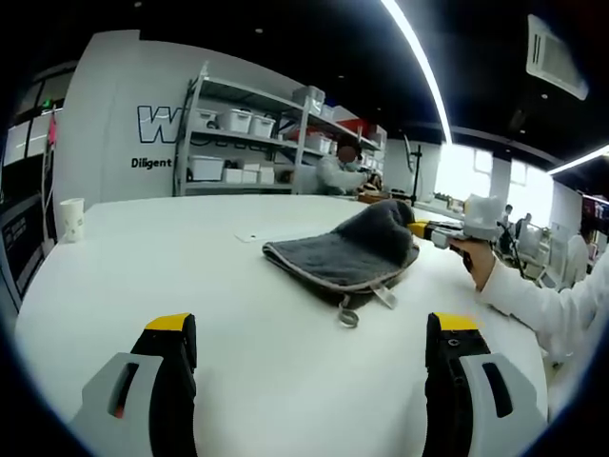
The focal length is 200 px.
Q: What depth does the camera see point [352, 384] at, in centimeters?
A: 12.5 cm
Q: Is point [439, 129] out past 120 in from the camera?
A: yes
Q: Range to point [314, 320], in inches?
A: 8.1 in
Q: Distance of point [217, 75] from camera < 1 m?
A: no
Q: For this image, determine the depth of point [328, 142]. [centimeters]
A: 315.6 cm
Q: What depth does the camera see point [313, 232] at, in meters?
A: 0.530 m
